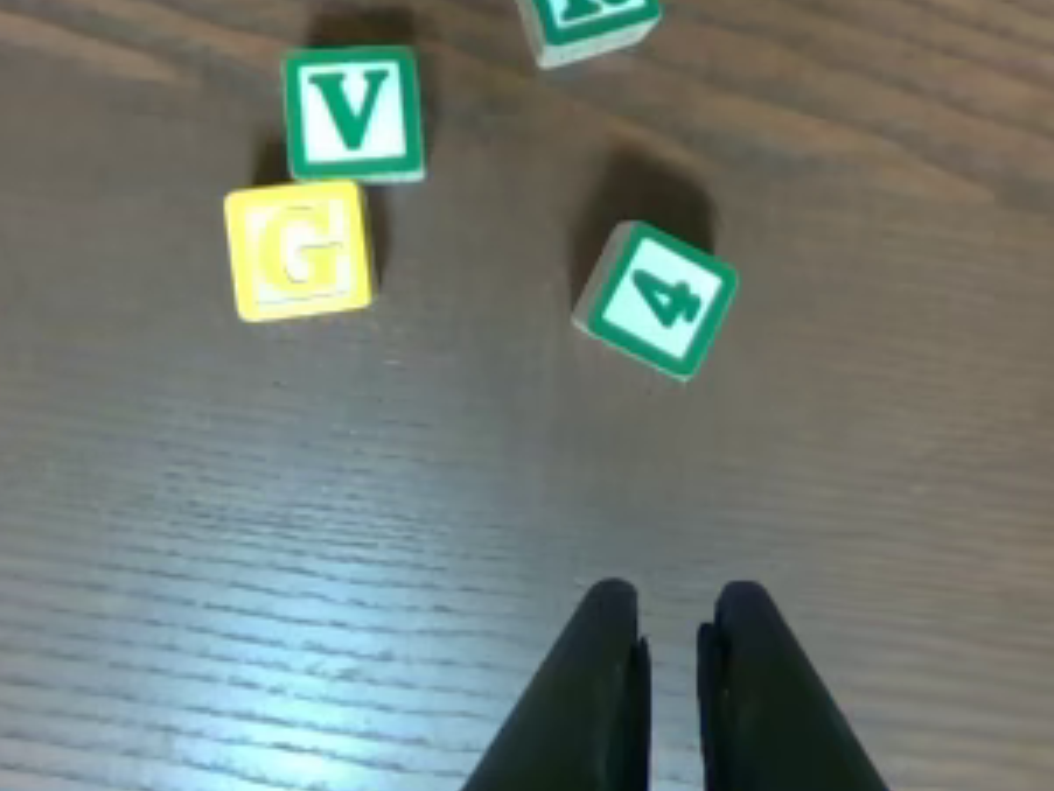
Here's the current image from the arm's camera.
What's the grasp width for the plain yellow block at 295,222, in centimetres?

3.0 centimetres

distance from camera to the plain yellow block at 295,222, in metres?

0.263 metres

